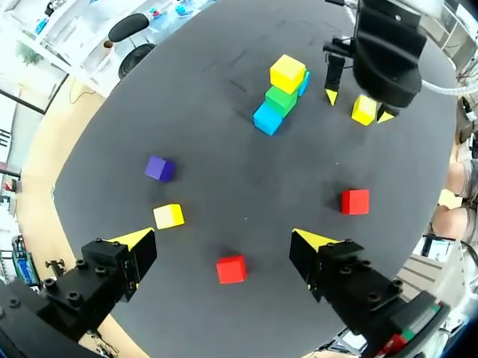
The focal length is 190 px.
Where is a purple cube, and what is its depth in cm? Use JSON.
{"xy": [159, 168], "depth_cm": 26.4}
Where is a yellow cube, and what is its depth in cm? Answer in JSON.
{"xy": [287, 71], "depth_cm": 17.9}
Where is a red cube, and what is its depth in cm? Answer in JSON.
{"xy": [232, 272], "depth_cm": 20.4}
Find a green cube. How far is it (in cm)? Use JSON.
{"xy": [281, 102], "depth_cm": 20.7}
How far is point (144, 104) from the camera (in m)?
0.34
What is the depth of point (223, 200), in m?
0.26
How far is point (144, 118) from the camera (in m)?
0.33
